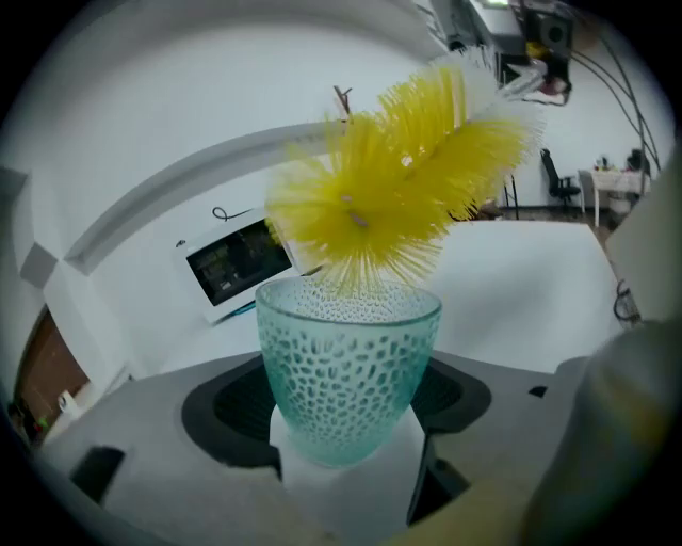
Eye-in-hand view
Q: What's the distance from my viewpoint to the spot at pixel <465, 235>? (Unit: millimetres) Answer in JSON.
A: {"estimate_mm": 360}
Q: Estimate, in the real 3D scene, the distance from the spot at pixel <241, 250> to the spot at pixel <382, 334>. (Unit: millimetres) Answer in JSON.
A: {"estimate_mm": 466}
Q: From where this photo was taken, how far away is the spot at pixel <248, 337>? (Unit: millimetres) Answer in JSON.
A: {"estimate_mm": 283}
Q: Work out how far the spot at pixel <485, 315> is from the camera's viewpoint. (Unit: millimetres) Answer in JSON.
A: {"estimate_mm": 148}
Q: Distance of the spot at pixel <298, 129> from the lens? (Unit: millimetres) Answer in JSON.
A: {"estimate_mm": 731}
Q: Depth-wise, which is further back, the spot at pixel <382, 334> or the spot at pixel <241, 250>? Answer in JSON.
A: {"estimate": "spot at pixel <241, 250>"}
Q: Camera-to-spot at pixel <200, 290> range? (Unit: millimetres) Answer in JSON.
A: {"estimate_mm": 360}
